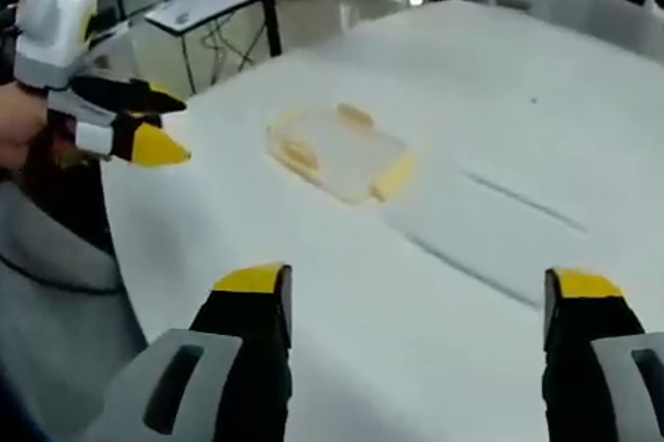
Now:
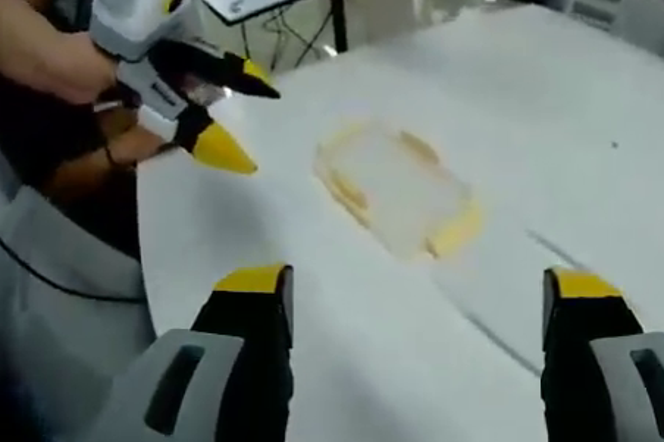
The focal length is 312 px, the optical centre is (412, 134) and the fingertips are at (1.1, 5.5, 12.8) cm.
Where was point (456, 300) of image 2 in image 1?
[405, 231]
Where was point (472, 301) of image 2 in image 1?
[420, 231]
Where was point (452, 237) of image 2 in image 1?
[395, 183]
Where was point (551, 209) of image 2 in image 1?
[485, 155]
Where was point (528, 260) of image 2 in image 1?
[470, 196]
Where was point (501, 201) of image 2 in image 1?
[436, 152]
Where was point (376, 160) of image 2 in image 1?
[320, 132]
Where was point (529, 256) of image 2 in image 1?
[470, 192]
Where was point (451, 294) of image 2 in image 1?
[400, 227]
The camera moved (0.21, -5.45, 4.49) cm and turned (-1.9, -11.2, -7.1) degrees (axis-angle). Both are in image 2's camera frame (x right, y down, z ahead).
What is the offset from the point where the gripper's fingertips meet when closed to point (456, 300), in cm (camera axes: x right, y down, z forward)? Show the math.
Same point in image 1: (405, 231)
Lens distortion: too large to triangulate
Depth: about 22.8 cm
Right of the camera: about 3.5 cm
Down from the camera: about 13.6 cm
From the fingertips = (right, down, depth) - fingertips = (3.5, 13.6, 22.8) - (1.1, 5.5, 12.8) = (2.4, 8.1, 10.0) cm
Between the fingers? no
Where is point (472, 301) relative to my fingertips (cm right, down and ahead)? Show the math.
Same point in image 1: (420, 231)
Lens distortion: too large to triangulate
Depth: about 22.6 cm
Right of the camera: about 4.9 cm
Down from the camera: about 13.7 cm
From the fingertips = (right, down, depth) - fingertips = (4.9, 13.7, 22.6) - (1.1, 5.5, 12.8) = (3.8, 8.2, 9.8) cm
Between the fingers? no
